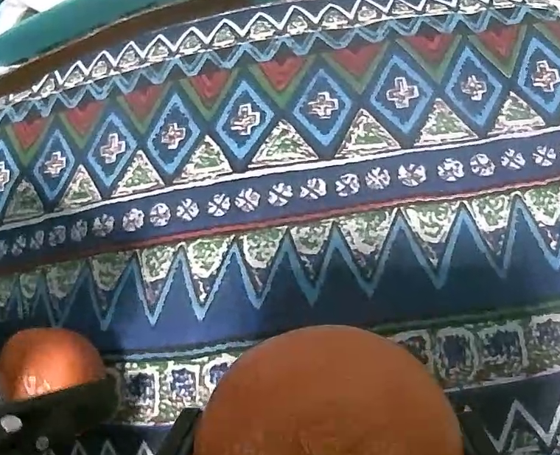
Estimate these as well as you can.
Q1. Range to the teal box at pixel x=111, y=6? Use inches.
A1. Approximately 14.4 in

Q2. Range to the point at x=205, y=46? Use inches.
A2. Approximately 8.9 in

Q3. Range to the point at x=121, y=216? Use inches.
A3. Approximately 8.3 in

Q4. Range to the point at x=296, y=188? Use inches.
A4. Approximately 7.8 in

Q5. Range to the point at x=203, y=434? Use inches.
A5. Approximately 3.6 in

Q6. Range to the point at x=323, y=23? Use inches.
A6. Approximately 8.5 in

